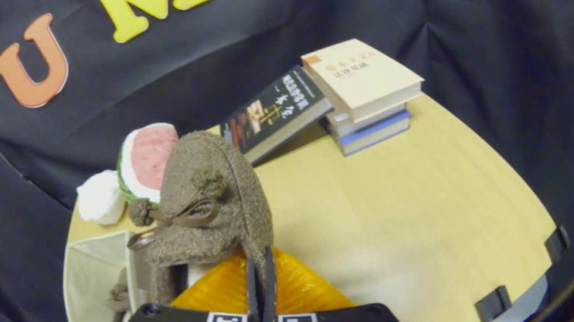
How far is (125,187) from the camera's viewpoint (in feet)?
1.381

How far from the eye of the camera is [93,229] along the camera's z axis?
53.1cm

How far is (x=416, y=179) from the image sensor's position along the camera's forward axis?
15.69 inches

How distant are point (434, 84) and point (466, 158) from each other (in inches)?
27.55

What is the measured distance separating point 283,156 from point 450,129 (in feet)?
1.264

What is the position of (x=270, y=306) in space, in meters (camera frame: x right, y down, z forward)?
(-0.005, 0.068, 0.081)

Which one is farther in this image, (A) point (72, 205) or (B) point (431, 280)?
(A) point (72, 205)

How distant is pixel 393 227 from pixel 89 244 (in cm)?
51.2

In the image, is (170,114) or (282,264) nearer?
(282,264)

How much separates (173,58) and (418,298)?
834 mm

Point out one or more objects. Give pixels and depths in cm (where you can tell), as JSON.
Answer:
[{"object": "stacked books", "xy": [366, 91], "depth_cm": 41.1}, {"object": "box", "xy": [94, 285]}, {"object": "table", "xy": [400, 214], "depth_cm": 36.3}, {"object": "brown shoe", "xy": [214, 205]}]

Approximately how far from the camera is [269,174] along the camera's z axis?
0.511 m

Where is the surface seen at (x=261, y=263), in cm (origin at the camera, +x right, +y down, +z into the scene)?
(-1.3, 6.3, 12.0)

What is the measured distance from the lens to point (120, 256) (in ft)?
1.123

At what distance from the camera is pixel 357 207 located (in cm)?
40.1

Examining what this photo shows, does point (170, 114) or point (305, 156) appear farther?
point (170, 114)

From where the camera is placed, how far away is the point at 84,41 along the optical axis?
1.409ft

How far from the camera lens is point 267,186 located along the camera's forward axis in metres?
0.492
